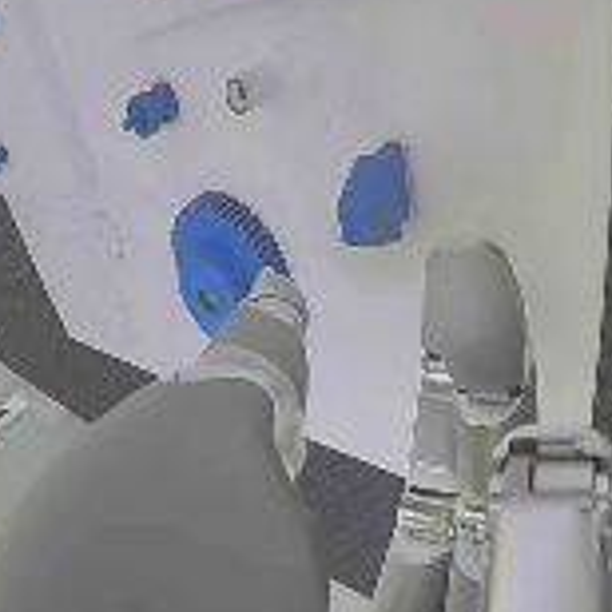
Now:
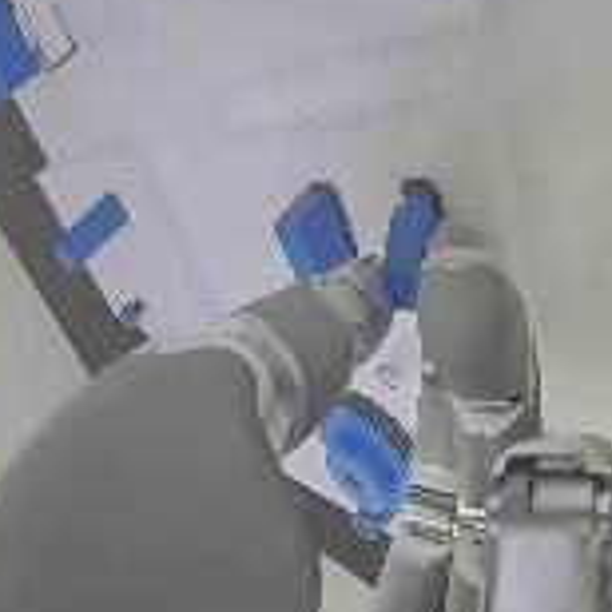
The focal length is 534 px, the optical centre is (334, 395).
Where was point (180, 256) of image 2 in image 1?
[44, 63]
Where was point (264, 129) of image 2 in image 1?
out of view
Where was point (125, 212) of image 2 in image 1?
out of view
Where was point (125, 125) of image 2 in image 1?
out of view
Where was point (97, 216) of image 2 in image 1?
out of view
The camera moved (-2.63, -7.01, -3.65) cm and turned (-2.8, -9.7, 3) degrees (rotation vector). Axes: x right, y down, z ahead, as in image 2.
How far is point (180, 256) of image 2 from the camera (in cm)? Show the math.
In image 1: (44, 63)
Lens distortion: too large to triangulate
Estimated depth ≈ 25.6 cm
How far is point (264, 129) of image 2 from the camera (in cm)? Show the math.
In image 1: out of view, so can't triangulate
Estimated depth ≈ 16.1 cm
